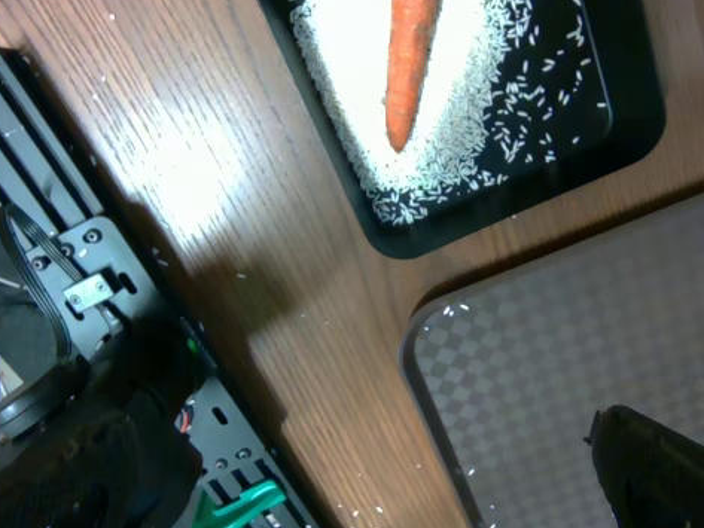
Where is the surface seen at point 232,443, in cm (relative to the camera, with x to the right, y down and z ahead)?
(-8.6, 13.0, 35.0)

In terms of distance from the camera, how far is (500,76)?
0.971ft

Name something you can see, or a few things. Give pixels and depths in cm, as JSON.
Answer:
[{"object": "carrot", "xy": [407, 63], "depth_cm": 27.4}, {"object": "rice", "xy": [471, 100], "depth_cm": 30.0}]

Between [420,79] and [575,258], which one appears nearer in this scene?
[420,79]

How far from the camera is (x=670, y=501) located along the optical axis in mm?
67

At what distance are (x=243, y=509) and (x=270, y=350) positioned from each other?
124 mm

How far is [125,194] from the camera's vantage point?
1.037ft

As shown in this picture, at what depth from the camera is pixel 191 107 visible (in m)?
0.30

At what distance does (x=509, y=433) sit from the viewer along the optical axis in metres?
0.38

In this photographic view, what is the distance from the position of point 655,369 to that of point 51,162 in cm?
44.6

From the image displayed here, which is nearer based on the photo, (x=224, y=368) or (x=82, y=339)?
(x=82, y=339)

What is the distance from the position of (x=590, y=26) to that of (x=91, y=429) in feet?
1.07

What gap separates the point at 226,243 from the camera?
32.9 centimetres

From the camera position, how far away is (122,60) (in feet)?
0.95

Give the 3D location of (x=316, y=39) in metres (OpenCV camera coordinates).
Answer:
(-0.021, -0.133, 0.287)

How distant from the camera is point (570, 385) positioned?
370mm

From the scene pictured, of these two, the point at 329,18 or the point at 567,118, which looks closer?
the point at 329,18

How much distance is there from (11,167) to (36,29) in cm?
8.2
